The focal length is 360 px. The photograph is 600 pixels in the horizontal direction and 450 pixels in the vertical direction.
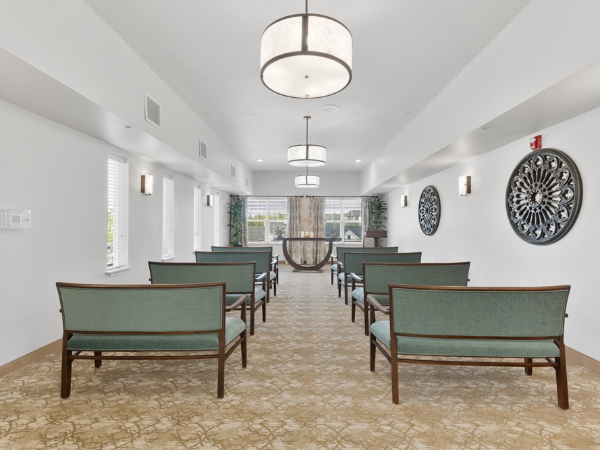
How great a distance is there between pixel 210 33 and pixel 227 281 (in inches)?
88.4

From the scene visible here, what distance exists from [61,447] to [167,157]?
3.77 meters

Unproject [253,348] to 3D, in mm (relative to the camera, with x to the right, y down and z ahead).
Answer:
(-435, 1157, 3413)

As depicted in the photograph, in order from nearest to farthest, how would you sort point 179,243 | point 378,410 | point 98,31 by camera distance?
point 378,410 < point 98,31 < point 179,243

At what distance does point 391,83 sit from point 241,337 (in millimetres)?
3103

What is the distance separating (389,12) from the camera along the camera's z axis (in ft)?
8.89

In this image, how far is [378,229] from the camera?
10212mm

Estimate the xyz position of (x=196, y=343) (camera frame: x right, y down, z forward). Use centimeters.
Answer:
(-68, 78, 242)

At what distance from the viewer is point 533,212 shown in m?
3.52

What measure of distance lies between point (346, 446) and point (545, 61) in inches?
108

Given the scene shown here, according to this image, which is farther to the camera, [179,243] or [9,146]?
[179,243]

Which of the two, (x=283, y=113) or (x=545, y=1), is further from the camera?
(x=283, y=113)

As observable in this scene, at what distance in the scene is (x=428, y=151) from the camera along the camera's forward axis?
4.75 metres

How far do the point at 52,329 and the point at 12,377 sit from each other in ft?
2.15

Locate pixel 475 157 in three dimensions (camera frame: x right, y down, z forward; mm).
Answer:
(2366, -909, 4857)

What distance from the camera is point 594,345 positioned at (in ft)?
9.42

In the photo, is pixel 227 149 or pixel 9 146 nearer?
pixel 9 146

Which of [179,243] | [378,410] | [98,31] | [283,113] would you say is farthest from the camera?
[179,243]

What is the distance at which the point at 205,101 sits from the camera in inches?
185

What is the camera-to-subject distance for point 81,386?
2.58 meters

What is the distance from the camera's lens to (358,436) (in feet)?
6.41

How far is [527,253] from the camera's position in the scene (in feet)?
12.2

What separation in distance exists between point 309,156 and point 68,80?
132 inches
